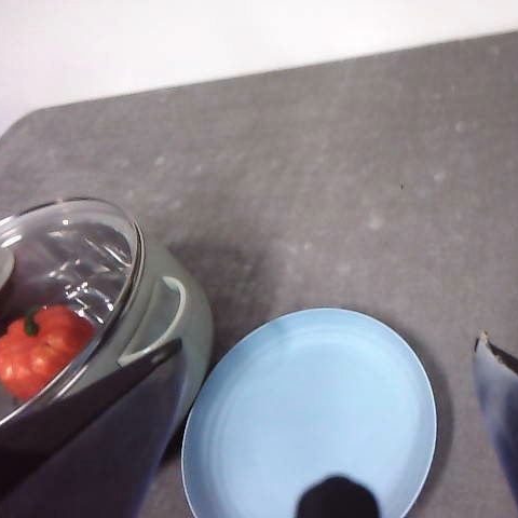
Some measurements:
Operator: If the gripper moved sideways into the lid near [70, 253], which side of the gripper, right or left, would lead into the contact, as the camera sees it?
Robot: left
Operator: To grab the lid, should the gripper head left or right in the camera's view?
Robot: left
